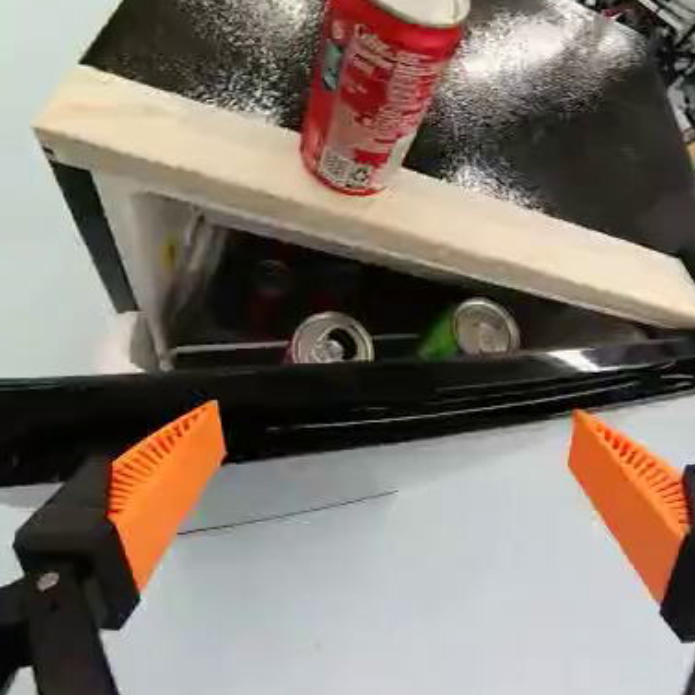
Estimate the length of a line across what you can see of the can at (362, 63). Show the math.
True size: about 5.4 cm
Endpoints: (319, 51), (436, 84)
Apparent size = sqrt((436 - 319)^2 + (84 - 51)^2) = 122 px
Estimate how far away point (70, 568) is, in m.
0.103
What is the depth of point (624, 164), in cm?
37.3
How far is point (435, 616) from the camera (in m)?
0.914
